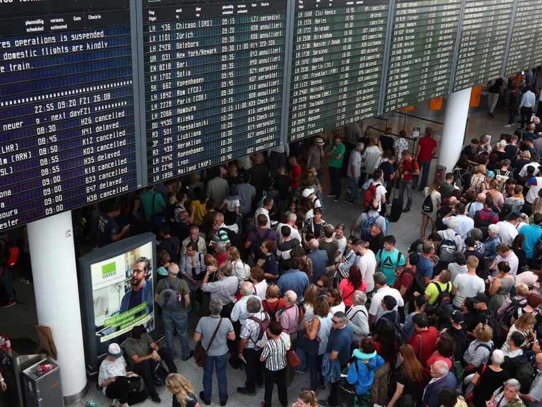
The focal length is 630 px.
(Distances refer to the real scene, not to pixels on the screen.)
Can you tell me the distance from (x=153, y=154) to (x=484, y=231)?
6012 mm

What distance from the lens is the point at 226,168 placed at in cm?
1206

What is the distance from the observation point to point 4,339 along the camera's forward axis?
6.88 metres

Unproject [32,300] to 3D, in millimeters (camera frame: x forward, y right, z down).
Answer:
(9463, -3624, 1475)

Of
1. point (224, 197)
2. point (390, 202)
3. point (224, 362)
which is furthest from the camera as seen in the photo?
point (390, 202)

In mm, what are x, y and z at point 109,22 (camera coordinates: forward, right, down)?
(5558, -1434, -1608)

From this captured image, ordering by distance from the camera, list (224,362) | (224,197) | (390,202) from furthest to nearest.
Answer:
(390,202) > (224,197) > (224,362)

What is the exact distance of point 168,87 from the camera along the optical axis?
6.30m

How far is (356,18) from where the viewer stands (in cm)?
857

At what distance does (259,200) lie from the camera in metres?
11.4

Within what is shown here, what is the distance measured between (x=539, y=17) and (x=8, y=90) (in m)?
12.0

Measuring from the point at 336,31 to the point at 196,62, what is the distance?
2544 mm

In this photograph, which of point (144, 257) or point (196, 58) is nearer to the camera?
point (196, 58)

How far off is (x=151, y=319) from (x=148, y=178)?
2500 millimetres

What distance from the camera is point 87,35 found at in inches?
213

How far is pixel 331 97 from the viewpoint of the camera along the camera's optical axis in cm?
871

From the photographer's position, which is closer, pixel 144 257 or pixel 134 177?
pixel 134 177

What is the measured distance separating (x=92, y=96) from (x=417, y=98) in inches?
259

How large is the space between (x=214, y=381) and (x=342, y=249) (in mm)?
2686

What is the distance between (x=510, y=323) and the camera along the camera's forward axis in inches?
310

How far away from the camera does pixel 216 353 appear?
7.17 metres

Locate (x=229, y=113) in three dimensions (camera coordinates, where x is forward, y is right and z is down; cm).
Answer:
(714, -47, -102)

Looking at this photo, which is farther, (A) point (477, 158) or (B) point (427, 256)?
(A) point (477, 158)
